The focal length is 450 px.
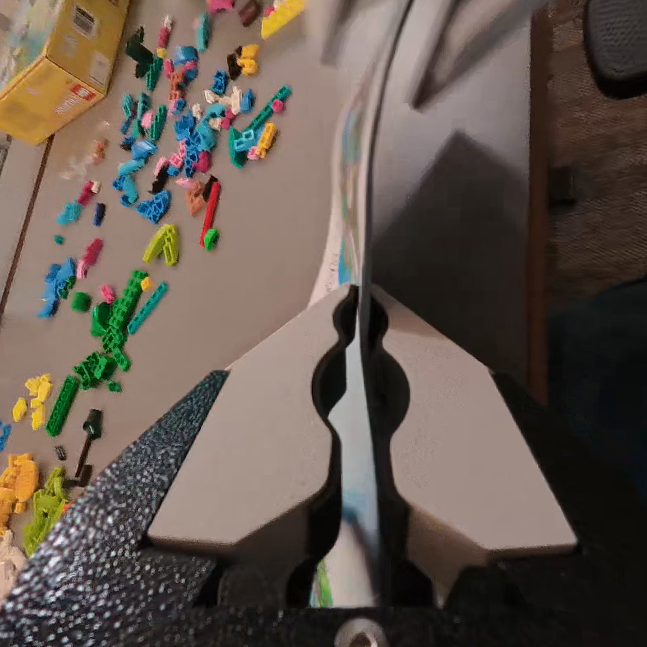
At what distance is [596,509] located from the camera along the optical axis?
65 millimetres

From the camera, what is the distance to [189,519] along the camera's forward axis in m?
0.068

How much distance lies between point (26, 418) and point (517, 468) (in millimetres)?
472

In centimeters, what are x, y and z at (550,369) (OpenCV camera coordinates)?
(15.2, 3.1, 28.7)

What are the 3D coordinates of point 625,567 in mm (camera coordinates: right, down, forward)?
(41, 33, 57)

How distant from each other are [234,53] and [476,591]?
39.6cm

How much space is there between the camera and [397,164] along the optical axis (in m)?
0.230

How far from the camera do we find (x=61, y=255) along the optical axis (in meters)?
0.484

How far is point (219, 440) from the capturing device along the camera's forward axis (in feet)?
0.265

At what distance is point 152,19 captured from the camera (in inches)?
19.70

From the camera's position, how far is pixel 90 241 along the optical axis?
449 mm

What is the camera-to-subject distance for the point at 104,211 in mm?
444

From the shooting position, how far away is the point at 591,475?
0.230ft

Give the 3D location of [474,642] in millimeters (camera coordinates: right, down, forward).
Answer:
(17, 35, 48)
